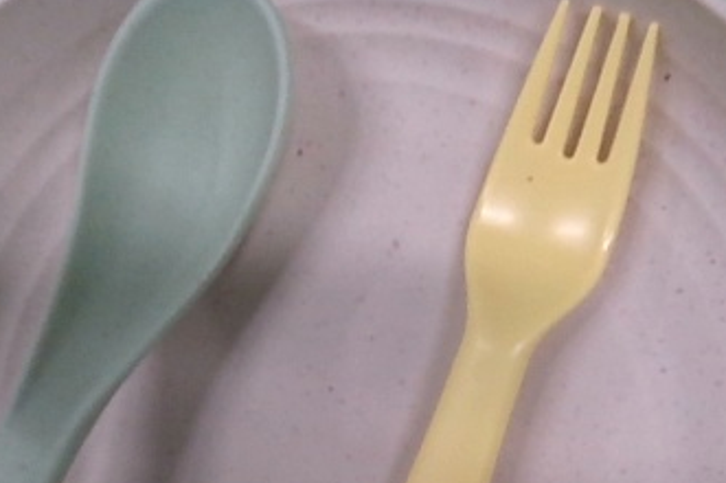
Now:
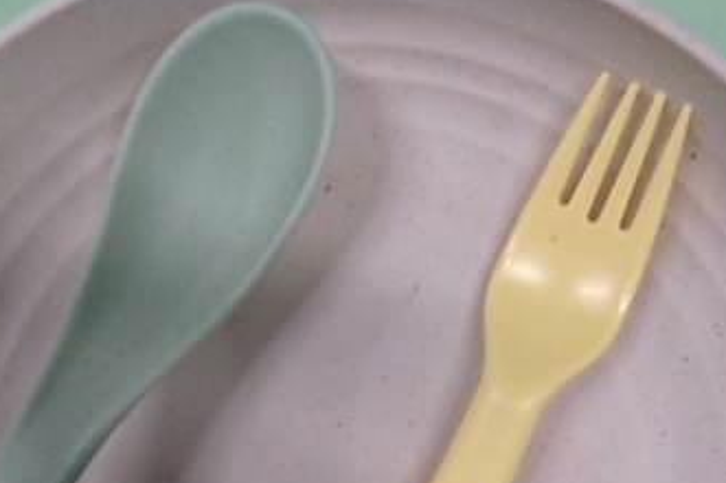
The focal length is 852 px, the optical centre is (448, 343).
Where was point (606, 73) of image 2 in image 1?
[566, 0]
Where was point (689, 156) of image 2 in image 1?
[663, 78]
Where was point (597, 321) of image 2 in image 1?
[580, 260]
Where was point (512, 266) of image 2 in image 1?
[489, 212]
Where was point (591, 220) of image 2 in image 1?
[566, 156]
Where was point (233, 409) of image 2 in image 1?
[227, 382]
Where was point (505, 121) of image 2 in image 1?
[472, 64]
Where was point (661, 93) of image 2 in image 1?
[625, 14]
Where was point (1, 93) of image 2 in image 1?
out of view
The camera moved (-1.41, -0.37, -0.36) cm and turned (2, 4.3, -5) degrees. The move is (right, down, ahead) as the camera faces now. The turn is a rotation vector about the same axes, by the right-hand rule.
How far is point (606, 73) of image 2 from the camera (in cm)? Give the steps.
In image 1: (566, 0)
Lens distortion: small
With the camera's turn undone = (566, 0) rotated by (-2, -4.3, 5) degrees = (528, 45)
Shift in x = 528 - 606 = -78 px
Pixels from centre = 528 - 448 = 80 px
Depth = (focal length · move right - pixels from centre · move ahead) / shift = (852 · (-1.41) - 80 · (-0.36)) / (-78) = (-1201.32 - (-28.8)) / (-78) = -1172.52 / (-78) = 15.0 cm
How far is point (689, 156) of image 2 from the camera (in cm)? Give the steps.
In image 1: (663, 78)
Lens distortion: small
With the camera's turn undone = (663, 78) rotated by (-2, -4.3, 5) degrees = (615, 131)
Shift in x = 615 - 689 = -74 px
Pixels from centre = 615 - 448 = 167 px
Depth = (focal length · move right - pixels from centre · move ahead) / shift = (852 · (-1.41) - 167 · (-0.36)) / (-74) = (-1201.32 - (-60.12)) / (-74) = -1141.2 / (-74) = 15.4 cm
